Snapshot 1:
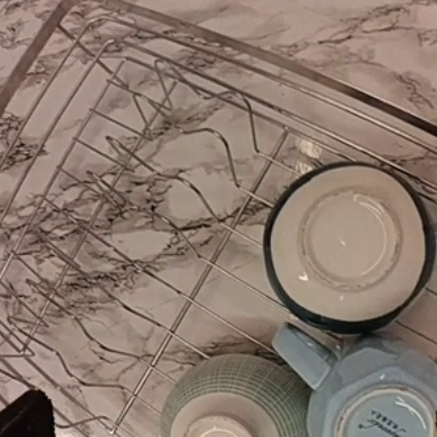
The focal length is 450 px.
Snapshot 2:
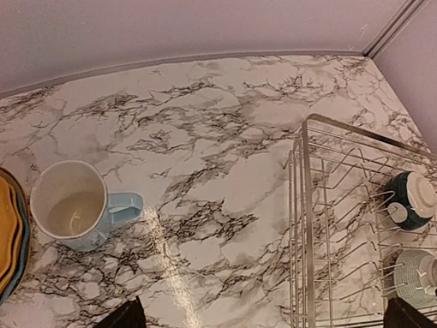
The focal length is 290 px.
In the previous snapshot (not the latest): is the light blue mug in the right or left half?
Right
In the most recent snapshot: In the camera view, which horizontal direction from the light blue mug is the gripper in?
Right
